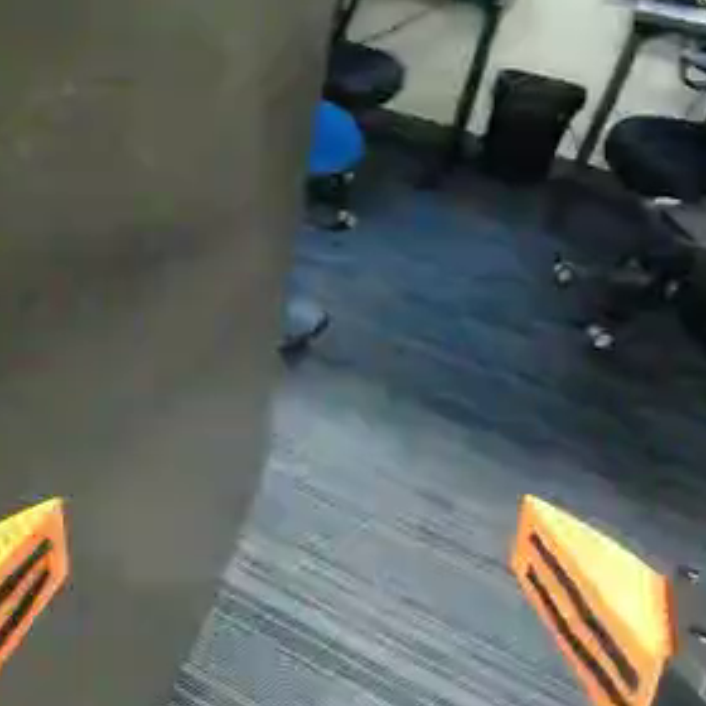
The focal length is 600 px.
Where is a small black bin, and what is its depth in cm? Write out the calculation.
Position in the image: (538, 107)
Edges: (489, 120), (560, 137)
Apparent span = √((560 - 489)² + (137 - 120)²) = 73 px
True span ≈ 30.9 cm
Distance from the camera = focal length × true span / apparent span = 600 × 30.9 / 73 = 254.0 cm
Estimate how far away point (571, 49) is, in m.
2.525
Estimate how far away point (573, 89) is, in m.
2.527
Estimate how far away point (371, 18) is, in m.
2.845
